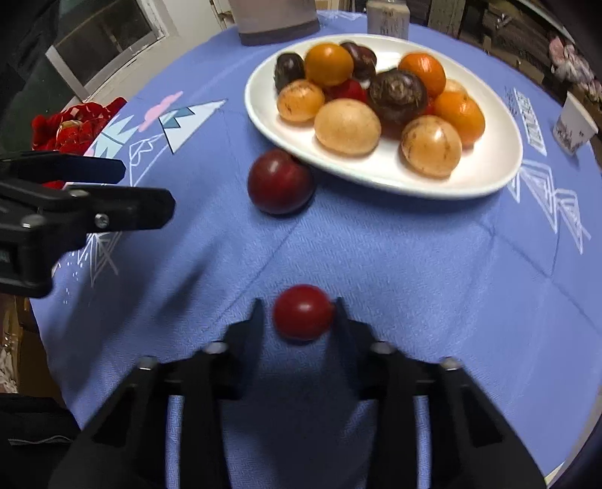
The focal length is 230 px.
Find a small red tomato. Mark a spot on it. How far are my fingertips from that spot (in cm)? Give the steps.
Where the fingertips would meet: pixel (299, 311), depth ≈ 12.9 cm
Small red tomato: pixel (304, 311), depth ≈ 10.5 cm
Ahead = object depth − fingertip depth = 10.5 − 12.9 = -2.4 cm
Right of the fingertips ≈ 0.2 cm
Down from the fingertips ≈ -0.7 cm
Distance = √(ahead² + right² + down²) = √((-2.4)² + 0.2² + (-0.7)²) = 2.5 cm
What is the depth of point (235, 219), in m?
0.159
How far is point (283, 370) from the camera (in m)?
0.120
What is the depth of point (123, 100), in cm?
57.0
